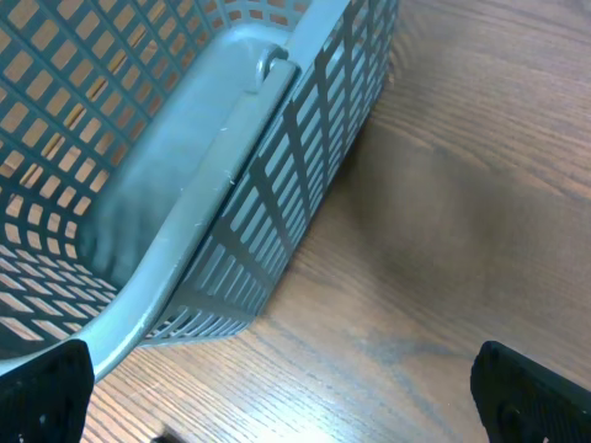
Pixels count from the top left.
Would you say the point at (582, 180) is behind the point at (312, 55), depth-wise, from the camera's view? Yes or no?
Yes.

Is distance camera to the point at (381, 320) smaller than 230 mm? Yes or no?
No.

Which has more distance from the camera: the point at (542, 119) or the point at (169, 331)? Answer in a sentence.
The point at (542, 119), it's more distant.

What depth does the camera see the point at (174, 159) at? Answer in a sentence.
It's about 453 mm away.

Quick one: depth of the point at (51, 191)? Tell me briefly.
About 390 mm.

